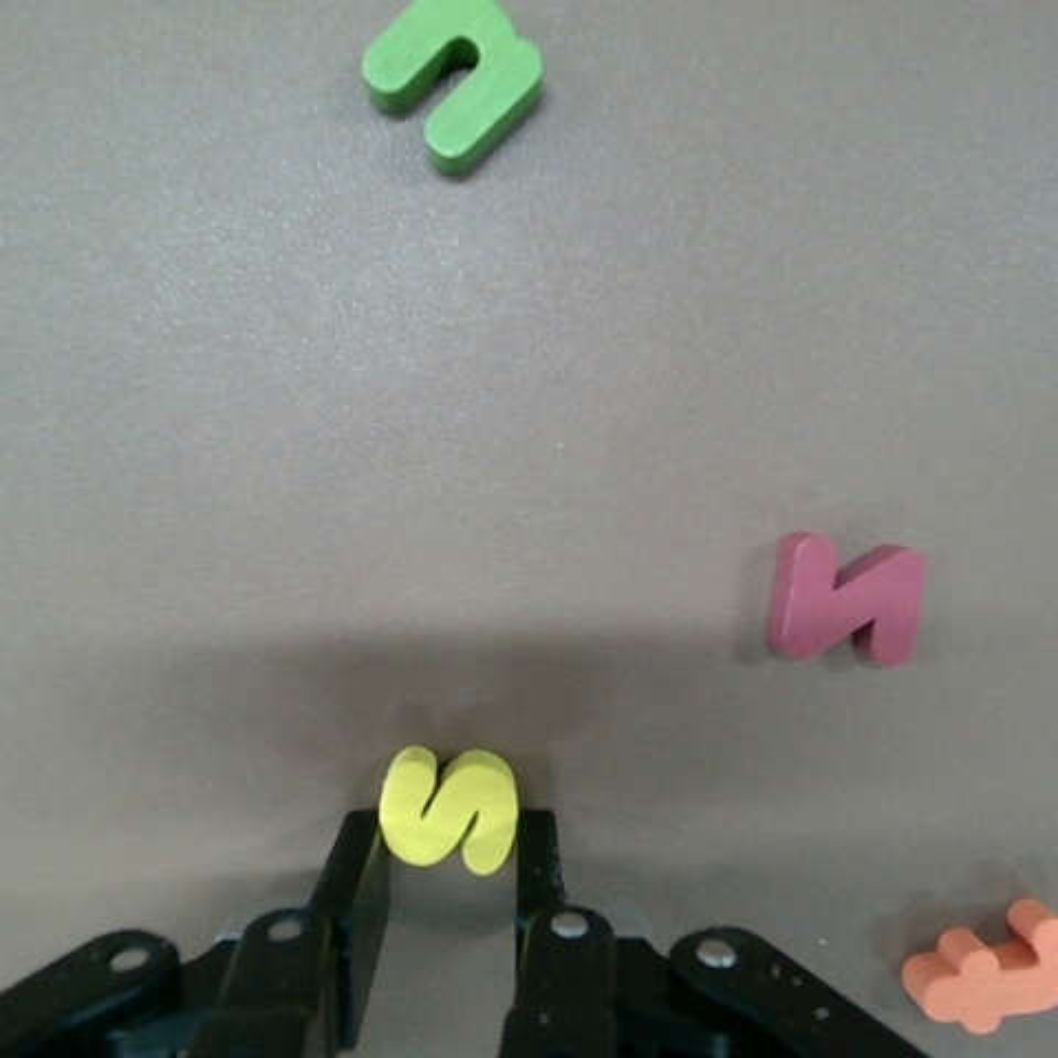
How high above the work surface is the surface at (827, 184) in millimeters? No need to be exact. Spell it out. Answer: Zero millimetres
